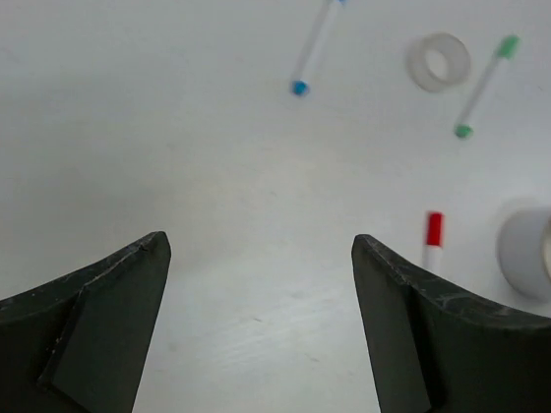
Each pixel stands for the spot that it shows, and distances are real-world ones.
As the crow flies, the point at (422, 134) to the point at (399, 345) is 296 mm.
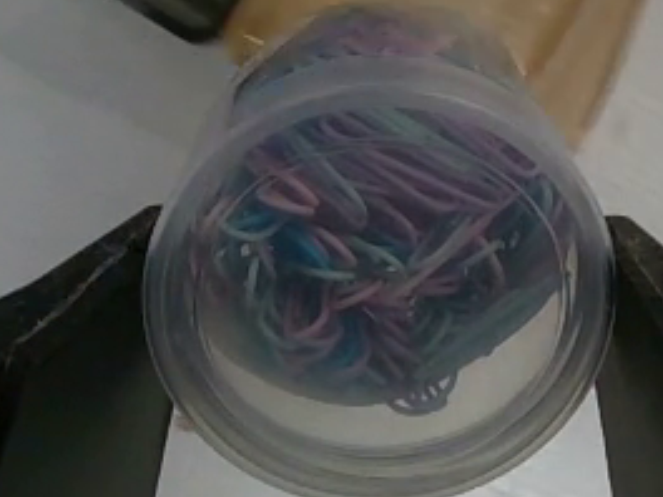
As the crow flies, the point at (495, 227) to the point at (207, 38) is 175 mm.
